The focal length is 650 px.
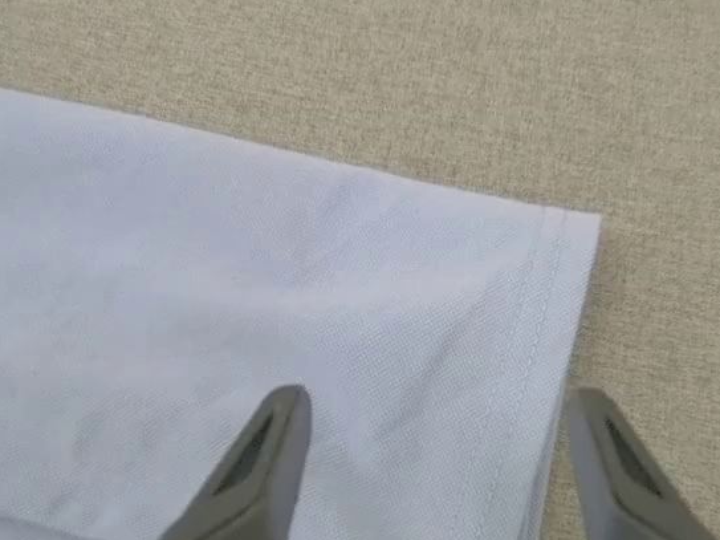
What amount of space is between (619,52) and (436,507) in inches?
6.55

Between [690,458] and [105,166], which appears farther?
[105,166]

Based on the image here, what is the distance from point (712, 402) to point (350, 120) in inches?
5.61

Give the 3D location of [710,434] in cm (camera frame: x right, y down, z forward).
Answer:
(10.0, 4.7, 17.4)

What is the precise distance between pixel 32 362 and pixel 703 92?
0.23 m

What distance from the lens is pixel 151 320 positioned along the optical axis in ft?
0.65

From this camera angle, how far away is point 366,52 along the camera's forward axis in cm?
22.9

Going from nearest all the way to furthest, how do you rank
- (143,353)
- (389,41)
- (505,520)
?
(505,520)
(143,353)
(389,41)

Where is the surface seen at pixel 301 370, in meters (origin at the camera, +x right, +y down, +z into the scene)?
(-0.016, 0.028, 0.181)

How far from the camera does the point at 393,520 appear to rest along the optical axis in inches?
6.47

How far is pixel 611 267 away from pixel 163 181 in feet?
0.46

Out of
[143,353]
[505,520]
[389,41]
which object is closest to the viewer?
[505,520]

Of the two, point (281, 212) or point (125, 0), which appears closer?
point (281, 212)

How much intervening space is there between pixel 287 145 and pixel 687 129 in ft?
0.43

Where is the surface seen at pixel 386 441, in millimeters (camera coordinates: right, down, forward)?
(7, 45, 170)

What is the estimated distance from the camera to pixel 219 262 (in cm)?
20.1

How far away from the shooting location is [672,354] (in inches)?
7.20

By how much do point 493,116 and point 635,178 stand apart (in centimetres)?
5.1

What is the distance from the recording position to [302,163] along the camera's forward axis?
0.21 meters

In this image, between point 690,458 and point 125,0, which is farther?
point 125,0

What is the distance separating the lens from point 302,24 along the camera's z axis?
23.5cm

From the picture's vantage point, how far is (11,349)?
0.652ft

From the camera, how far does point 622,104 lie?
0.708 feet
